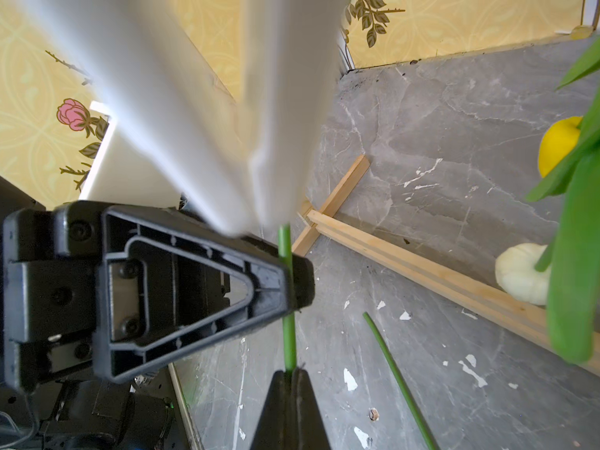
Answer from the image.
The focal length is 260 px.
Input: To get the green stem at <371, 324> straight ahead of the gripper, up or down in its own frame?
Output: down
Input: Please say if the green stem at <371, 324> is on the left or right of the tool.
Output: right
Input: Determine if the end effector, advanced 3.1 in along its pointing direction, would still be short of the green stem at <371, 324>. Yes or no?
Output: yes
